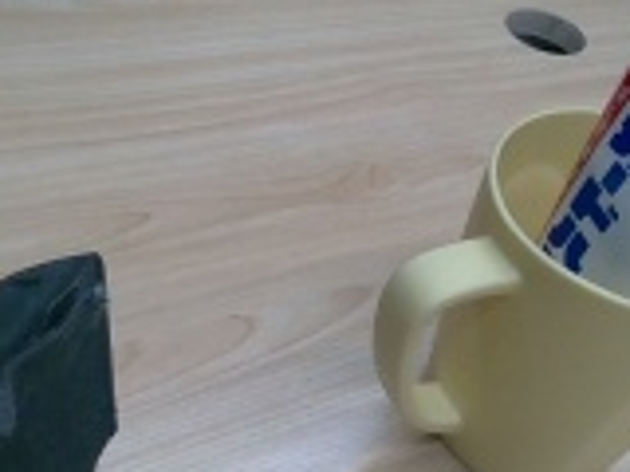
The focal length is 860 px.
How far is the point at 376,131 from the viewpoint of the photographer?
408 mm

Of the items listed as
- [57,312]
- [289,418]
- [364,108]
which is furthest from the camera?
[364,108]

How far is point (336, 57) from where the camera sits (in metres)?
0.45

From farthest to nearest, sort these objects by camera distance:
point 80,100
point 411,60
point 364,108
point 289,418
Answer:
point 411,60, point 364,108, point 80,100, point 289,418

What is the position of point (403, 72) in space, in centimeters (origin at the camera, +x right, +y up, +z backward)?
(4.7, 8.5, -44.9)

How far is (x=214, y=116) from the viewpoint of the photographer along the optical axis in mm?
395

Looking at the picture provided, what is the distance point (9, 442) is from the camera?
7.3cm

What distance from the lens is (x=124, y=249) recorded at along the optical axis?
12.85 inches

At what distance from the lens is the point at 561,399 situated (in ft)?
0.77

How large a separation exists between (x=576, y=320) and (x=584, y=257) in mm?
18

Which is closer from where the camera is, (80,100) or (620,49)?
(80,100)

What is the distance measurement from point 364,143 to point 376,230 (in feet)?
0.19

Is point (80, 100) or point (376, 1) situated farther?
point (376, 1)

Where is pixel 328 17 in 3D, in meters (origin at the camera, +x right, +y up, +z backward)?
(0.008, 0.121, -0.476)

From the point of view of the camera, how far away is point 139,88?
1.311ft

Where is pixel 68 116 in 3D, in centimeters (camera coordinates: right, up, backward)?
(-10.7, 5.2, -37.7)

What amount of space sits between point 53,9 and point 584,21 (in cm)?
31.4

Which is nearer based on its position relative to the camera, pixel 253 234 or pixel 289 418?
pixel 289 418

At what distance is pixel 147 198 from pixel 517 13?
282 mm

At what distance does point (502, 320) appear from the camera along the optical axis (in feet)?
0.76

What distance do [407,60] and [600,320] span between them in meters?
0.27

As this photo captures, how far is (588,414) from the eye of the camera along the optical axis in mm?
237

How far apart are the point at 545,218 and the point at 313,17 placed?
236 mm
